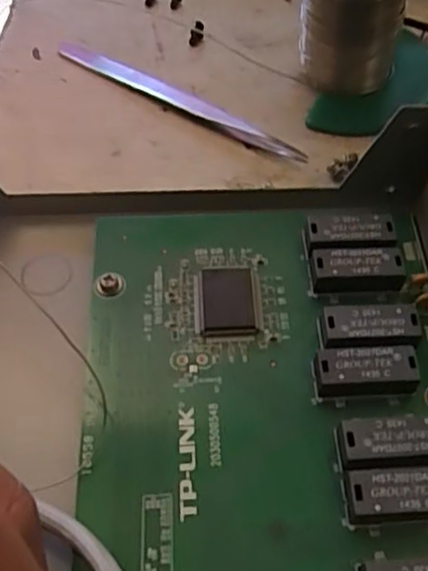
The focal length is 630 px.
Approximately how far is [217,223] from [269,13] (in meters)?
0.119

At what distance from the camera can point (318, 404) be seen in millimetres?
158

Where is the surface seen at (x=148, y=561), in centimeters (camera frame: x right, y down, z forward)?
(-1.4, 6.0, 13.8)

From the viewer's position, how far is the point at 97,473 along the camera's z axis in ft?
0.489

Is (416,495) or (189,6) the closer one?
(416,495)

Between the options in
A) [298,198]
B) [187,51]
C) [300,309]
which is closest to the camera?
[300,309]

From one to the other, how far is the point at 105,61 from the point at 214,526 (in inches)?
6.86

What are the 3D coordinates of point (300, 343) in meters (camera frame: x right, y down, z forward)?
(0.023, 0.015, 0.167)

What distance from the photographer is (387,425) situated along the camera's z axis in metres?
0.146

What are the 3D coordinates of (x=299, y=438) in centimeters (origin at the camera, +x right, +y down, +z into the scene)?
(2.1, 3.8, 15.3)

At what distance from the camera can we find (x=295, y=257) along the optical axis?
182 mm

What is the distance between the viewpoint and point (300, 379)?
0.161 m

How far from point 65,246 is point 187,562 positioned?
0.324 ft

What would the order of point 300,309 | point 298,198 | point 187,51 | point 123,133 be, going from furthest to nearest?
point 187,51, point 123,133, point 298,198, point 300,309

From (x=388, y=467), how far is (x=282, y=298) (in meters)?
0.055

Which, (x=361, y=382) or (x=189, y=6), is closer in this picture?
(x=361, y=382)

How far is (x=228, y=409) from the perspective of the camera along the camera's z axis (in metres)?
0.157

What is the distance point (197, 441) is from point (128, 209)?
77 mm

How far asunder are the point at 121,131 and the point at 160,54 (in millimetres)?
45

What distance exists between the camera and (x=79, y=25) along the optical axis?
0.249 metres

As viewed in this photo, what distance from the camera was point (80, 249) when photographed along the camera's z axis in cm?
19.1

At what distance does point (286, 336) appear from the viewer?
0.169 m
